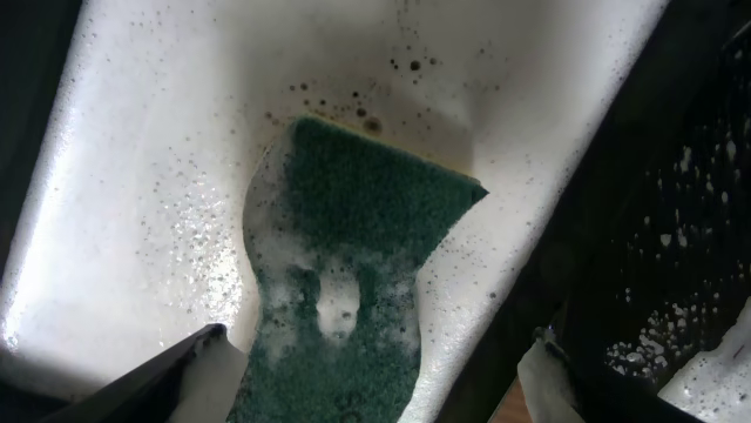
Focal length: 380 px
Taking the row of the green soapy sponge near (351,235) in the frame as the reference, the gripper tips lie below it.
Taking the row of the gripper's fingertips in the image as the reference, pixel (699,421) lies below it.
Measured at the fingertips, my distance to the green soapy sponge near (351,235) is 4cm.
